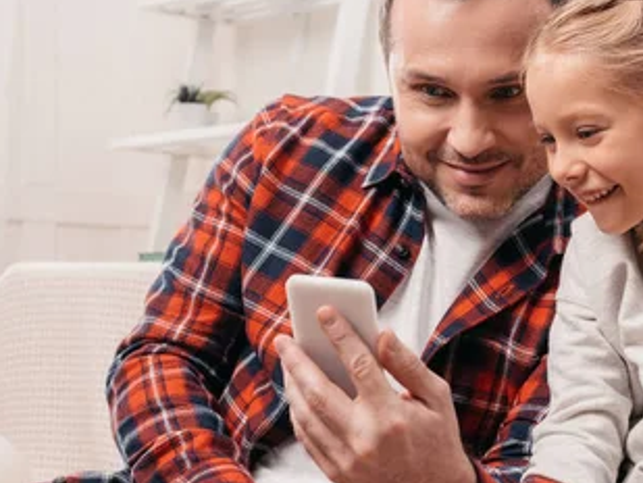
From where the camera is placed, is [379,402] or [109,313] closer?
[379,402]

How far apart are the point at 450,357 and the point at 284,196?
0.78 feet

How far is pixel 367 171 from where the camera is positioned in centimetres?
147

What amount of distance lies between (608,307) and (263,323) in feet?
1.07

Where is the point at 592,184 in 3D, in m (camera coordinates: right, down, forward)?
(0.21, -0.05, 1.23)

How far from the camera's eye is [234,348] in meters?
1.49

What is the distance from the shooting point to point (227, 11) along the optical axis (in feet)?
11.3

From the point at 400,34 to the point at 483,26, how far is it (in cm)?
9

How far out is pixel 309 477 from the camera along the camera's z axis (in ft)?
4.46

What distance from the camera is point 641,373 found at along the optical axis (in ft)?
4.08

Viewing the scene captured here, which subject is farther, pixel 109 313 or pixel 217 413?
pixel 109 313

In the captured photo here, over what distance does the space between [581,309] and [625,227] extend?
0.09 metres

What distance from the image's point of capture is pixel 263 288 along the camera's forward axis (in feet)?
4.70

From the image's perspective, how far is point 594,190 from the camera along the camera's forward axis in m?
1.23

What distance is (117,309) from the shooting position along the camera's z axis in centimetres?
184

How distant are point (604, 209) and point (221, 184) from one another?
1.39ft

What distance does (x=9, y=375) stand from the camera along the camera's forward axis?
1925 millimetres

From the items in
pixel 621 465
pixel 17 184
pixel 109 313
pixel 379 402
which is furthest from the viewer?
pixel 17 184

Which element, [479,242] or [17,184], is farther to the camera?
[17,184]

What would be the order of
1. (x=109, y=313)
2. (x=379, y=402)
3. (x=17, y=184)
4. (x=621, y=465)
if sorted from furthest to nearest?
(x=17, y=184)
(x=109, y=313)
(x=621, y=465)
(x=379, y=402)

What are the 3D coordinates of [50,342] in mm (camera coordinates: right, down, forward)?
(-326, 122, 1892)

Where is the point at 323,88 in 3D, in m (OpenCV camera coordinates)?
(0.01, -0.34, 3.44)

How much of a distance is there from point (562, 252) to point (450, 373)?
155 millimetres
